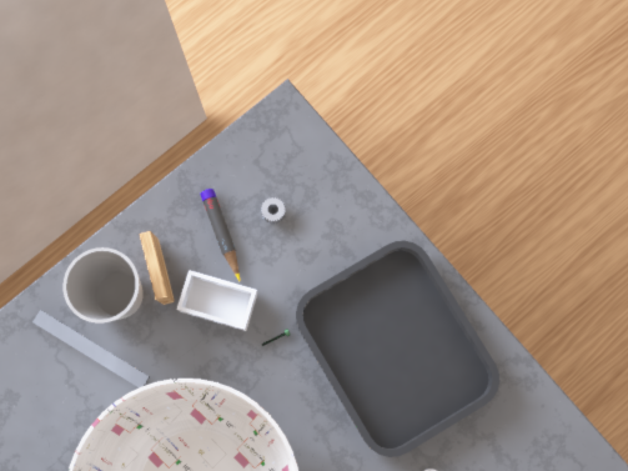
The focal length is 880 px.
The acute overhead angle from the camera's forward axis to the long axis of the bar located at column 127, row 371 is 62 degrees.
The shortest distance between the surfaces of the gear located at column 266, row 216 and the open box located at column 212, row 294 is 2.9 inches.
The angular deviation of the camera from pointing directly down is 10 degrees.
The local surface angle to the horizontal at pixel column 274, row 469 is 50 degrees.
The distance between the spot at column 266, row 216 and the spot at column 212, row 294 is 3.8 inches.
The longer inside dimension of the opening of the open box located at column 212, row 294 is 2.5 inches.
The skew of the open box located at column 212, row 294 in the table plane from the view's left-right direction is 16 degrees.
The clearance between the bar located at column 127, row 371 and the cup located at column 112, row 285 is 1.1 inches.
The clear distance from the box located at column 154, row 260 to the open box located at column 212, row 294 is 0.3 inches.
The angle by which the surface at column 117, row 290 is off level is 0 degrees.
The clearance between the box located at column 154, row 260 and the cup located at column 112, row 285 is 0.4 inches.
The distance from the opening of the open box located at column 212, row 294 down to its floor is 0.9 inches.
